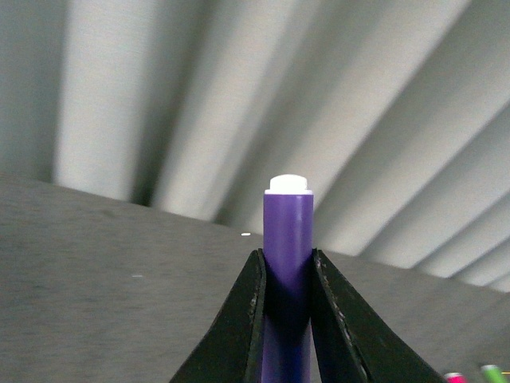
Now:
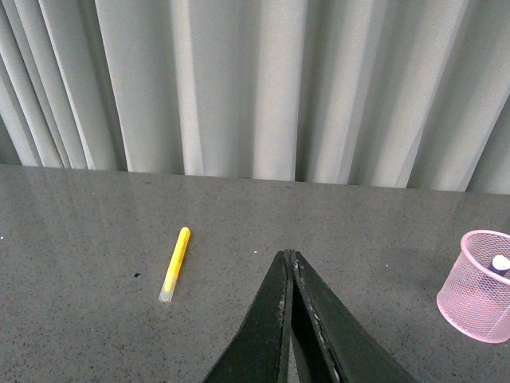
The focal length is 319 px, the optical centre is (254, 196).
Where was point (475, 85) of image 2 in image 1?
[418, 134]
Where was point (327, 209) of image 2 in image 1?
[161, 277]
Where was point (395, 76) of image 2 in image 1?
[322, 83]
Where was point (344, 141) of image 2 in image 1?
[219, 163]
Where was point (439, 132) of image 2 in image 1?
[352, 179]
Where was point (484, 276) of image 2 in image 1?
out of view
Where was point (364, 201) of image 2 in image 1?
[227, 263]
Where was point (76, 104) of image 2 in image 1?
out of view
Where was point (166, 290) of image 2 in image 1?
out of view
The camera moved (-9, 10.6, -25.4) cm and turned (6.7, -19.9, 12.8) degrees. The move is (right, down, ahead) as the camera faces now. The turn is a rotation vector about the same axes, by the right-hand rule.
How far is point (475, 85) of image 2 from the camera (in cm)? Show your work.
Match in image 1: (418, 134)
Lens distortion: small
With the camera's turn undone = (418, 134) rotated by (-6.7, 19.9, -12.8) degrees = (567, 102)
Disparity in x = 567 - 475 = 92 px
Pixels from centre = 567 - 254 = 313 px
Depth = (focal length · move right - pixels from centre · move ahead) / disparity = (319 · (-9) - 313 · (-25.4)) / 92 = (-2871 - (-7950.2)) / 92 = 5079.2 / 92 = 55.2 cm
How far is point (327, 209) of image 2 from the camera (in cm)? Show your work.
Match in image 1: (161, 277)
Lens distortion: small
With the camera's turn undone = (161, 277) rotated by (-6.7, 19.9, -12.8) degrees = (297, 322)
Disparity in y = 322 - 209 = 113 px
Pixels from centre = 322 - 196 = 126 px
Depth = (focal length · move down - pixels from centre · move ahead) / disparity = (319 · 10.6 - 126 · (-25.4)) / 113 = (3381.4 - (-3200.4)) / 113 = 6581.8 / 113 = 58.2 cm
